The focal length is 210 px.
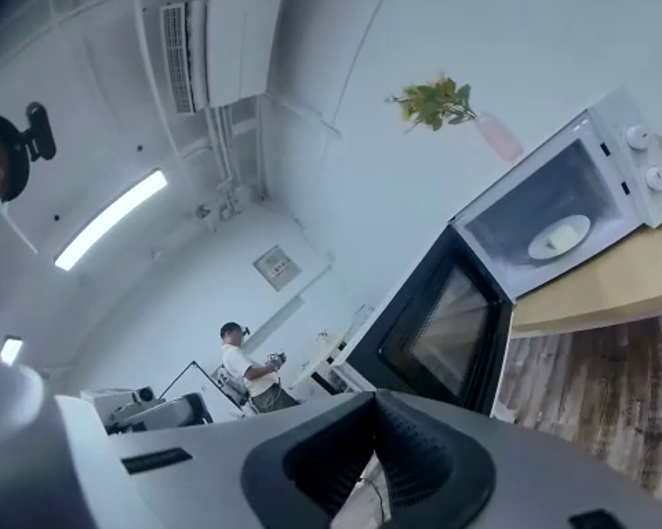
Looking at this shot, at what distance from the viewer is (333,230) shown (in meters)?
2.666

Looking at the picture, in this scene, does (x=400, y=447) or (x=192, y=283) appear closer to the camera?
(x=400, y=447)

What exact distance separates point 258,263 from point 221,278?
56.6 cm

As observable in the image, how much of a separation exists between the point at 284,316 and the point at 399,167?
2.339 meters

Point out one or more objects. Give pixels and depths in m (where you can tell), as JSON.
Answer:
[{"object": "food", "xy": [567, 234], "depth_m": 0.244}, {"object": "dark-windowed door", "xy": [444, 328], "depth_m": 0.251}, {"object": "microwave", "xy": [571, 204]}]

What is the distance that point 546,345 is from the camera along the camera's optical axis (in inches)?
27.50

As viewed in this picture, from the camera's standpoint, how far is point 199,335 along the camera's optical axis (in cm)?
252.1

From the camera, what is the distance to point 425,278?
0.269 metres

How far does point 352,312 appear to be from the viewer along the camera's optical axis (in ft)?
10.012

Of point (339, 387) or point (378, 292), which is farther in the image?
point (378, 292)

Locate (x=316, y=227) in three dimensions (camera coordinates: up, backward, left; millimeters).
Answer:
(508, -2945, 206)

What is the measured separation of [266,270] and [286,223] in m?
0.848

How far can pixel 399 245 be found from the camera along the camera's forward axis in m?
1.904

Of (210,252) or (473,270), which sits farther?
(210,252)

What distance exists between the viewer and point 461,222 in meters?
0.359

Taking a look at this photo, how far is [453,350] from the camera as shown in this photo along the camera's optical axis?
0.780 feet

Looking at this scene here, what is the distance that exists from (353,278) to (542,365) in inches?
100.87

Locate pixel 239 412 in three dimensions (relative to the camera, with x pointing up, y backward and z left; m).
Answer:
(-1.715, -2.125, 1.182)
